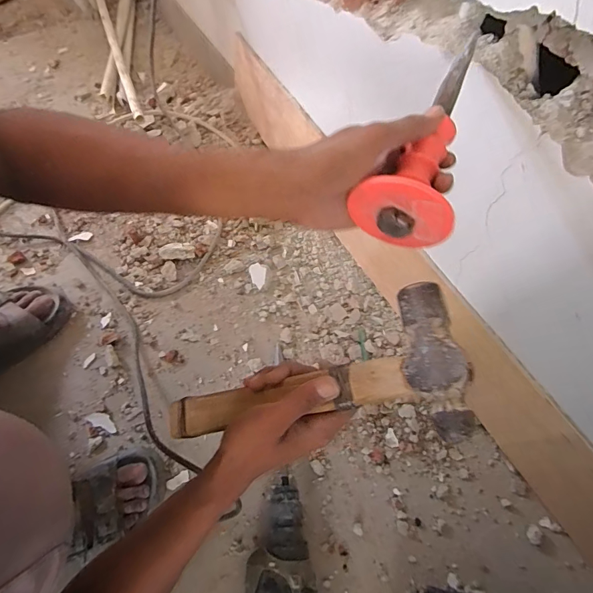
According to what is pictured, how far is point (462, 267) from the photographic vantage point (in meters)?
0.501

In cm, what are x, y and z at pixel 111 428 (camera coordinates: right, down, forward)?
(-27.5, 19.7, 57.7)

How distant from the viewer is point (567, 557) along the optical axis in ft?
1.766

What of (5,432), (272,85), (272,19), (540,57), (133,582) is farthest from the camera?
(272,85)

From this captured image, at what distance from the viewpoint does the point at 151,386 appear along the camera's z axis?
23.92 inches

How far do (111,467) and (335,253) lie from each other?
0.497m

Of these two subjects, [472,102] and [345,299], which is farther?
[345,299]

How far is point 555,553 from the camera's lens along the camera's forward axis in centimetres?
53.8

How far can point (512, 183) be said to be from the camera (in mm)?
382

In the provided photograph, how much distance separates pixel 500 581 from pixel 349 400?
43.7 cm

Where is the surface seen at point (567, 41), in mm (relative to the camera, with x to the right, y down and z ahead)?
(218, -205, 311)

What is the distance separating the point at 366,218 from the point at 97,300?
21.35 inches

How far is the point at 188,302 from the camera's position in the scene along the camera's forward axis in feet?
2.216

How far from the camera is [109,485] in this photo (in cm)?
50.4

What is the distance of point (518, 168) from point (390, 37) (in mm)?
206

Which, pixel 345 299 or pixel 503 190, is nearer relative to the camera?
pixel 503 190

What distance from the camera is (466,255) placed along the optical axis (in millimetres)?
482

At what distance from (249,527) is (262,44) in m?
0.748

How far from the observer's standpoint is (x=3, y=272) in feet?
2.221

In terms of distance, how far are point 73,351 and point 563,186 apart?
2.241 feet

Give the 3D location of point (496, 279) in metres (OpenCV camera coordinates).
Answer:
(0.241, -0.021, 0.468)

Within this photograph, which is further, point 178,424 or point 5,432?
point 178,424

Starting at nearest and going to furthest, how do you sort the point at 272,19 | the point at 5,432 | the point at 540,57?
the point at 5,432, the point at 540,57, the point at 272,19
